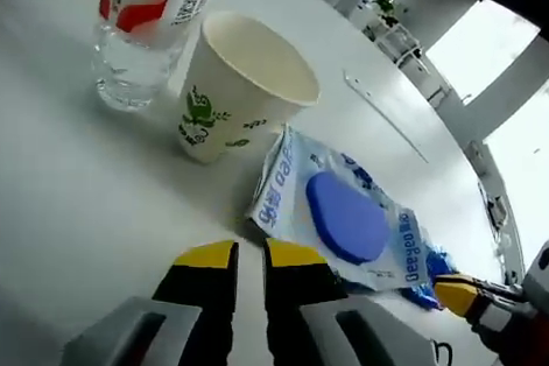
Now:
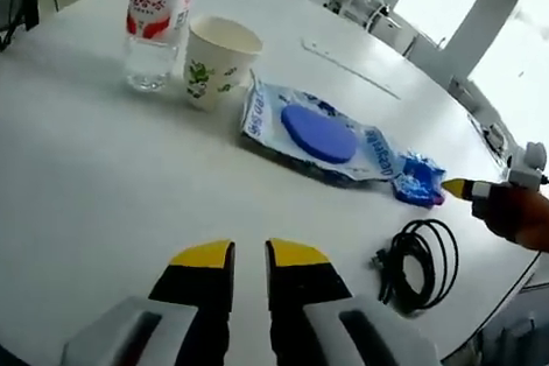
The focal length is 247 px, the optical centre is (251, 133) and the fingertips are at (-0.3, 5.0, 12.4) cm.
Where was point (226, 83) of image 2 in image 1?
[243, 137]
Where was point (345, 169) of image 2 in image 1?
[368, 274]
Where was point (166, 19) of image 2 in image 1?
[160, 1]
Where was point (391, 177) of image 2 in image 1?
[415, 284]
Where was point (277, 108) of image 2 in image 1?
[305, 175]
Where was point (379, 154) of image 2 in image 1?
[409, 251]
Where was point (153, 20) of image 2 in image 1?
out of view
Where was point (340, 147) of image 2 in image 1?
[369, 240]
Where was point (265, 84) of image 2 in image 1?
[297, 135]
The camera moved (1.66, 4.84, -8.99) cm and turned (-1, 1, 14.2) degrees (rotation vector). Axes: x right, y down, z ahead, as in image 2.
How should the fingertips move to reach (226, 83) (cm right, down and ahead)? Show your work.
In image 1: (243, 137)
Lens distortion: small
Corrected for the turn = (243, 137) rotated by (1, -1, -14.2) degrees = (239, 135)
Parallax in y = 135 - 83 = 52 px
Pixels from centre = 135 - 133 = 2 px
Depth = (focal length · move down - pixels from centre · move ahead) / parallax = (247 · 4.84 - 2 · (-8.99)) / 52 = (1195.48 - (-17.98)) / 52 = 1213.46 / 52 = 23.3 cm
Right of the camera = (x - centre x) · depth / focal length = (226 - 251) · 23.3 / 247 = -2.4 cm
Down from the camera = (y - centre y) · depth / focal length = (83 - 133) · 23.3 / 247 = -4.7 cm
From the fingertips = (right, down, depth) - fingertips = (-2.4, -4.7, 23.3) - (-0.3, 5.0, 12.4) = (-2.1, -9.7, 10.9) cm
Would closing now pinch that exact spot? no
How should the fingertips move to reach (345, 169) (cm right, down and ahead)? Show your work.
In image 1: (368, 274)
Lens distortion: too large to triangulate
Depth by eye ≈ 26.6 cm
Right of the camera ≈ 10.8 cm
Down from the camera ≈ 4.2 cm
From the fingertips = (right, down, depth) - fingertips = (10.8, 4.2, 26.6) - (-0.3, 5.0, 12.4) = (11.1, -0.8, 14.2) cm
Would closing now pinch that exact spot? no
